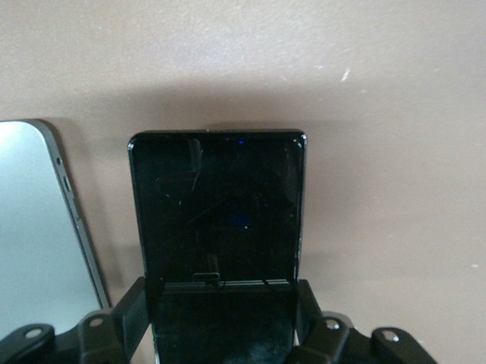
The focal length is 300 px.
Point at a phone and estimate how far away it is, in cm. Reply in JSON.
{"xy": [218, 193], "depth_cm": 11.8}
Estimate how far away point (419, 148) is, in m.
0.15
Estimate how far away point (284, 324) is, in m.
0.14
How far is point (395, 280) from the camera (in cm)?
17.5
